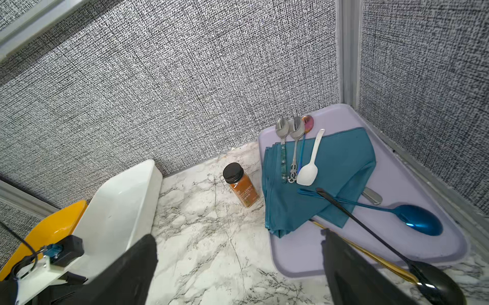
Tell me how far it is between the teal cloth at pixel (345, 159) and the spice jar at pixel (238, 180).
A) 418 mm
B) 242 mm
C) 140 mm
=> B
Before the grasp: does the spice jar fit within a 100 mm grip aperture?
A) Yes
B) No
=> A
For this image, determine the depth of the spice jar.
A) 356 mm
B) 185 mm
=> A
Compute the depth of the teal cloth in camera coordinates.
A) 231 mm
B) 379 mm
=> B
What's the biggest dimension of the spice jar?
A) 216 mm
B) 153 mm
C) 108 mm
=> C
